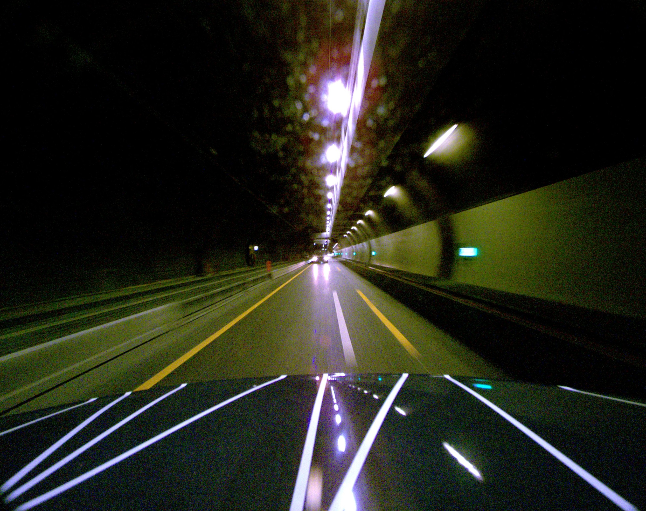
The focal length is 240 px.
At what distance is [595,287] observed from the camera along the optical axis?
5.06 meters

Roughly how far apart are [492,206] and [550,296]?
3328 millimetres

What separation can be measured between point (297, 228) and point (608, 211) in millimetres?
48124

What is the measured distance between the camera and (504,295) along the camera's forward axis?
7.47m

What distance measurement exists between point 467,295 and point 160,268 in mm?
17306

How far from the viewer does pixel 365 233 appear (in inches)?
1212

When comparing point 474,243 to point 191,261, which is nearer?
point 474,243

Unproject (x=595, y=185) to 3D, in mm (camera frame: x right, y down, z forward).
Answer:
(5763, -1474, 4892)

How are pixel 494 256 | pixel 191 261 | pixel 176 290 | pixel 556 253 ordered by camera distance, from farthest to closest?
pixel 191 261
pixel 176 290
pixel 494 256
pixel 556 253

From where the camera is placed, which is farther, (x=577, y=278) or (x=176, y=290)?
(x=176, y=290)

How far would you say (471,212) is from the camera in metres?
9.09

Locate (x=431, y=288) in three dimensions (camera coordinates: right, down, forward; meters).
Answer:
(4.67, 1.43, 10.06)

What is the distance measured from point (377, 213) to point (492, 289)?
13.3 metres

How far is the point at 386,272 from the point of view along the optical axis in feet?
61.2

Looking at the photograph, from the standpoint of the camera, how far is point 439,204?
35.8ft

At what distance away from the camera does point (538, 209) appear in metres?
6.34

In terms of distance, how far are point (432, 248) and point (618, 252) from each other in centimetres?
833

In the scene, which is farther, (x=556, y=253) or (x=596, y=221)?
(x=556, y=253)

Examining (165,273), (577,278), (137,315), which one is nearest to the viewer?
(577,278)

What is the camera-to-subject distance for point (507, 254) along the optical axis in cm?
763

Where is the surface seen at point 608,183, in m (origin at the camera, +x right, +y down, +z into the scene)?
(5.76, -1.44, 4.67)

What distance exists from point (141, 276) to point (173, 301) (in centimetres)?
667

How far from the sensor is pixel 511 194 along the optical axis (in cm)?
697
